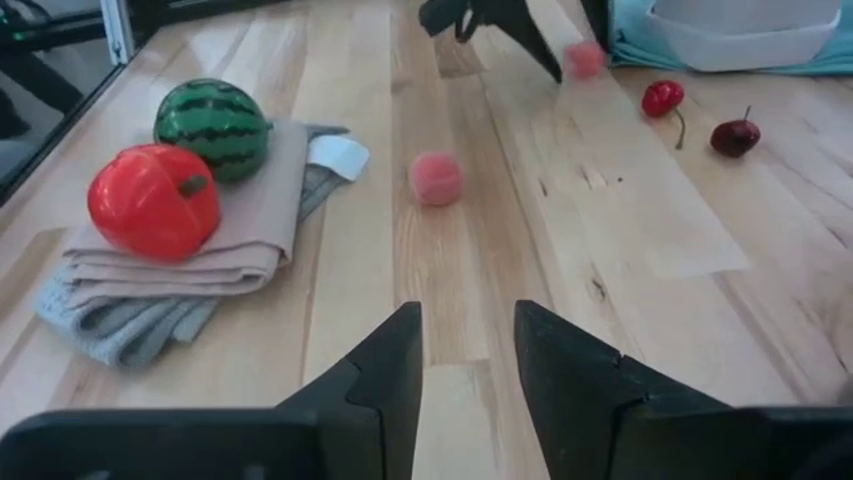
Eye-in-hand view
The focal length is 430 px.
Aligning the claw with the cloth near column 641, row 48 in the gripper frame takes 153mm to the right and 80mm up.
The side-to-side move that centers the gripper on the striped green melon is 130mm to the left.
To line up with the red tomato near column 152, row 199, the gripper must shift left.
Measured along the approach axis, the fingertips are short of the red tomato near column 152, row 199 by 101mm.
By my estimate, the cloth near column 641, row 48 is 331mm from the camera.
